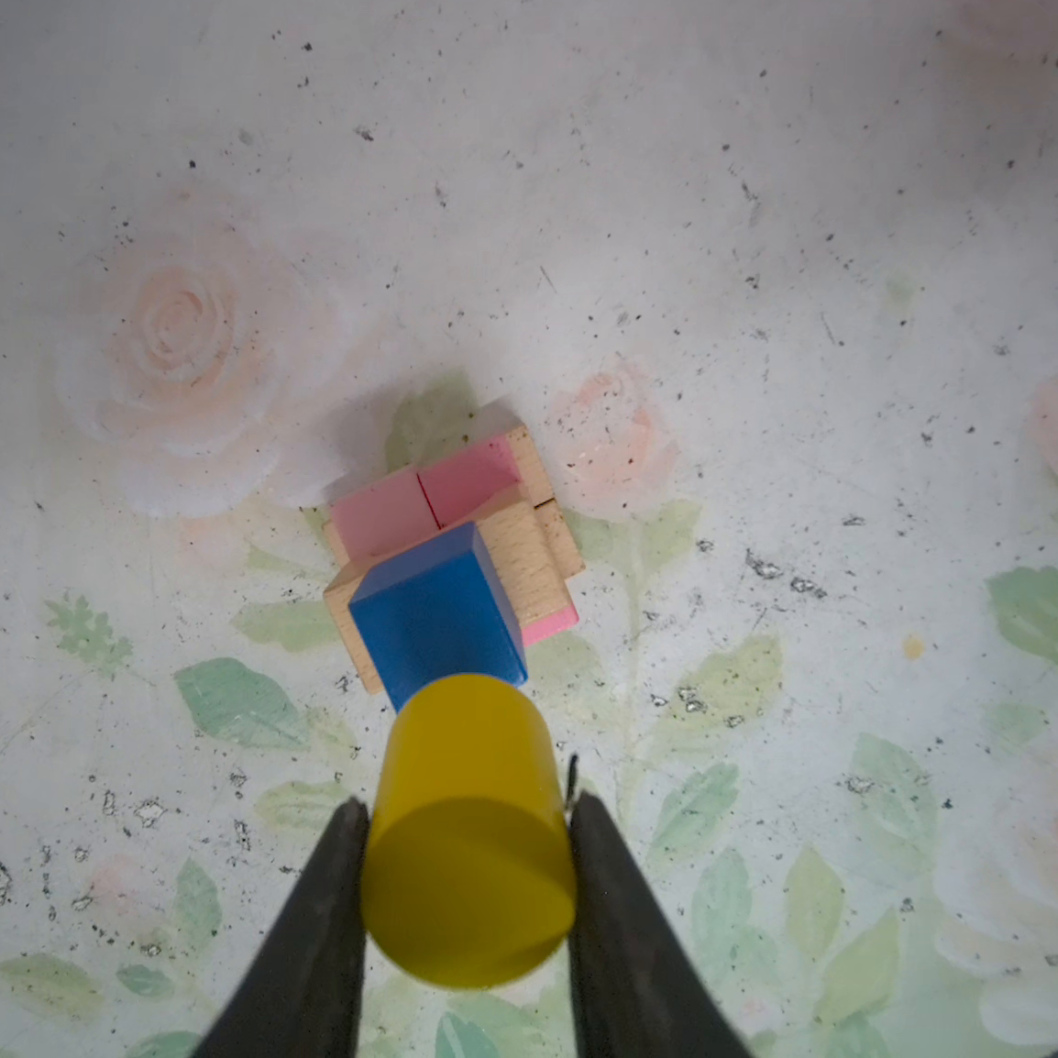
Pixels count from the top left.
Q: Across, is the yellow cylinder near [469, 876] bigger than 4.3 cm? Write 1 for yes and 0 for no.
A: 0
